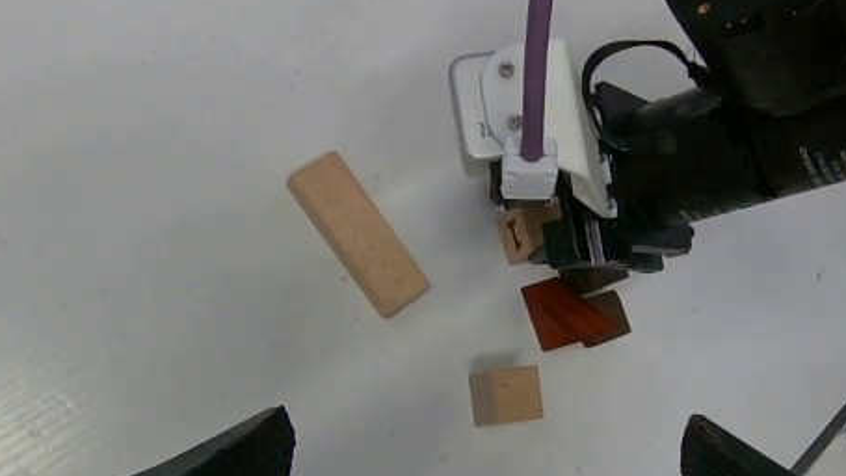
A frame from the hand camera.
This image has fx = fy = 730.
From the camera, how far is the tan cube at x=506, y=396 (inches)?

Maybe 15.6 in.

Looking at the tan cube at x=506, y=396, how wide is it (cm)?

The tan cube at x=506, y=396: about 3.7 cm.

